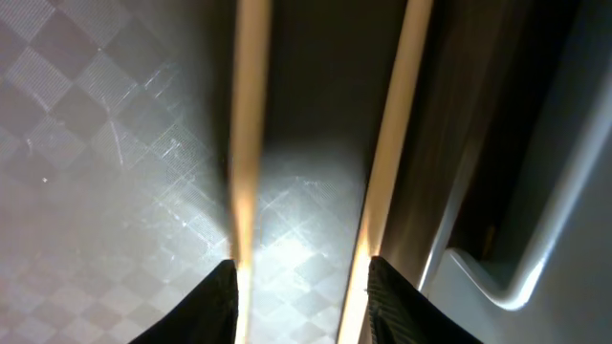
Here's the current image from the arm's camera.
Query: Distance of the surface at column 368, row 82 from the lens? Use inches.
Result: 3.4 in
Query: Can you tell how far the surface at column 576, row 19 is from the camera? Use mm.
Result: 82 mm
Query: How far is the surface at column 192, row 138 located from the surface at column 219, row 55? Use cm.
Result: 2.4 cm
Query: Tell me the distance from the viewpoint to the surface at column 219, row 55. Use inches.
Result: 3.2 in
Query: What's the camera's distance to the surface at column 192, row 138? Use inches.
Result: 3.5 in
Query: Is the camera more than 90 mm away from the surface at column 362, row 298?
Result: Yep
